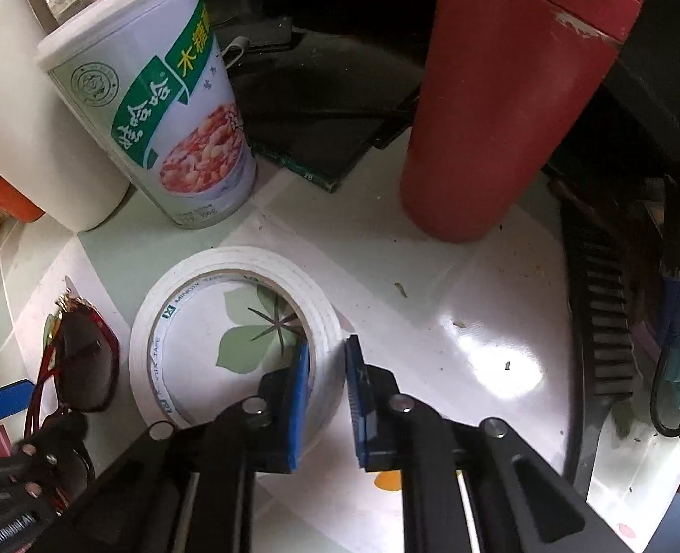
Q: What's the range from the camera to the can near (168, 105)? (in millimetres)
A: About 79 millimetres.
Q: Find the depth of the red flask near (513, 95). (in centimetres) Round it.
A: About 6 centimetres.
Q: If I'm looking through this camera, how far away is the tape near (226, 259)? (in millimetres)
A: About 134 millimetres.
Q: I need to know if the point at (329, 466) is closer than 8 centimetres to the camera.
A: No.
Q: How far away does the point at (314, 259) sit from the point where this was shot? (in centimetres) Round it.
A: About 14 centimetres.
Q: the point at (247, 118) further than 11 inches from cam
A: No.
